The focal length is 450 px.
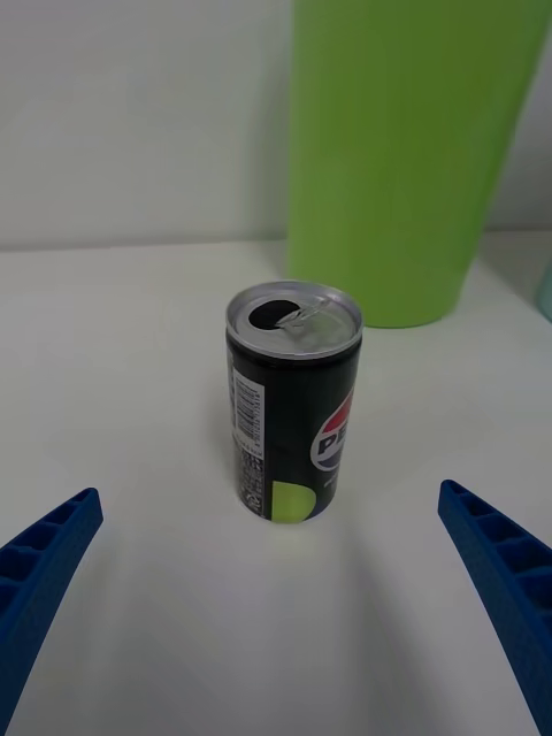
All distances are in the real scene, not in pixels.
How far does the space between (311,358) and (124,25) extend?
0.357 metres

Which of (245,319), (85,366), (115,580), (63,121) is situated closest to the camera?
(245,319)

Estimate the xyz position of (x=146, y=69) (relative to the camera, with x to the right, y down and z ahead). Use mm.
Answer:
(-106, -249, 371)

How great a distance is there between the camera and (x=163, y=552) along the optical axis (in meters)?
0.201

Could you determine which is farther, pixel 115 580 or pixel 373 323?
pixel 373 323

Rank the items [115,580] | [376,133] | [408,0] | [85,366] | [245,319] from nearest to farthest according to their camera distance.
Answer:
1. [245,319]
2. [115,580]
3. [408,0]
4. [376,133]
5. [85,366]

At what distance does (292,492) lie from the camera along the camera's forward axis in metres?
0.198

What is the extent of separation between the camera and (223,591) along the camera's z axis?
0.187 m

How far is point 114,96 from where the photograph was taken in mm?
381

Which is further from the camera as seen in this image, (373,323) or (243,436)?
(373,323)

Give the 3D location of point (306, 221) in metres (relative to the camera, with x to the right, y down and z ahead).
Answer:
(0.024, -0.109, 0.330)

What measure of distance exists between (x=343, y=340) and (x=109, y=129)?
1.157 ft

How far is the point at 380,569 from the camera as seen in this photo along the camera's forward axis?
0.639ft

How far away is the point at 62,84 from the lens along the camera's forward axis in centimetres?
37.3

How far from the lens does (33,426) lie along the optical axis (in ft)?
0.873

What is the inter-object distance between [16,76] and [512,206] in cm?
48.7

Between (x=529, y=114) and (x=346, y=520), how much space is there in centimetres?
43.1

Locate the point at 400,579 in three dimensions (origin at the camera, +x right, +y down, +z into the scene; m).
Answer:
(0.054, 0.089, 0.192)

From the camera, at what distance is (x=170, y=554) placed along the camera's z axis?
0.657ft

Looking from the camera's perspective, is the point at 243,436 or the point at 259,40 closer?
the point at 243,436

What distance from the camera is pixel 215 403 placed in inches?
11.12

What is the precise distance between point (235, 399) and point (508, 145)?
9.96 inches

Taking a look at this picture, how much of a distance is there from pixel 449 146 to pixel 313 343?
185mm
